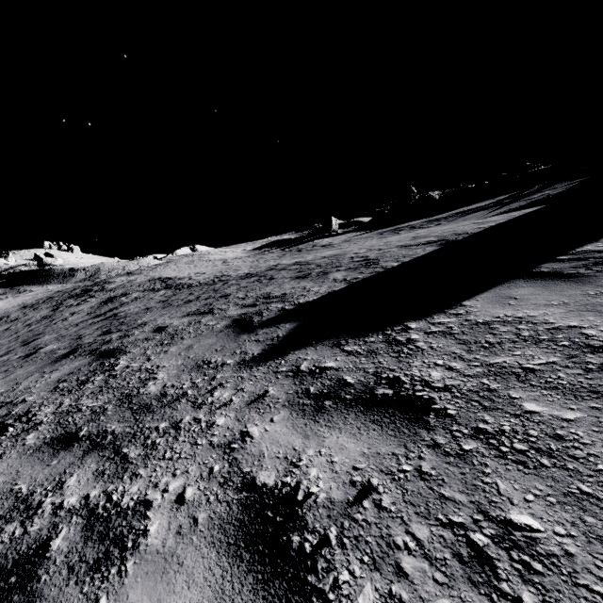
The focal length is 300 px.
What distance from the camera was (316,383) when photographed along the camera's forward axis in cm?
251

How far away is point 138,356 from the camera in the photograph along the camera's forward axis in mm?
4711

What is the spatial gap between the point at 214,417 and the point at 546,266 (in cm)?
448

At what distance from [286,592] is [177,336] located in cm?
477

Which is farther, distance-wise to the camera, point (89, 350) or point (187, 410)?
point (89, 350)

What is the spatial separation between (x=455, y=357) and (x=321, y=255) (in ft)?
49.2

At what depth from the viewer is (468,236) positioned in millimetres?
8266

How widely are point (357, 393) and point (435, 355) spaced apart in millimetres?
765

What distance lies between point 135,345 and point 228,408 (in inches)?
154

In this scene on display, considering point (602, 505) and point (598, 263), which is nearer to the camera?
point (602, 505)

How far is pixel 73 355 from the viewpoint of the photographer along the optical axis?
19.6 ft

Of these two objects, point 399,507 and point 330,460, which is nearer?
point 399,507

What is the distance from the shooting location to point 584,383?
174cm

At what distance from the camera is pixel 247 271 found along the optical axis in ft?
60.6

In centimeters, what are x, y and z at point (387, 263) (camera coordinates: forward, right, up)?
(740, 212, 94)

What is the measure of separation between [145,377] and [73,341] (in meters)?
5.95

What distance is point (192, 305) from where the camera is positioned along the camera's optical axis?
29.0 ft

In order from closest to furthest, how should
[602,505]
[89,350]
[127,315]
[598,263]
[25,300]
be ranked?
[602,505], [598,263], [89,350], [127,315], [25,300]

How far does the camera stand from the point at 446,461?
4.82 feet

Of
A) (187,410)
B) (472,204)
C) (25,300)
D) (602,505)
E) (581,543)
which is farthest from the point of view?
(472,204)

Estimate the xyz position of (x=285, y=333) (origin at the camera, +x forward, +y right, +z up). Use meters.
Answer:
(4.02, -0.21, -0.42)

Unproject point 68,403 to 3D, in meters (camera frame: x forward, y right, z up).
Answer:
(3.48, -2.69, -1.18)

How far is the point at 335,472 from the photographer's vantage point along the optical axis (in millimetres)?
1571
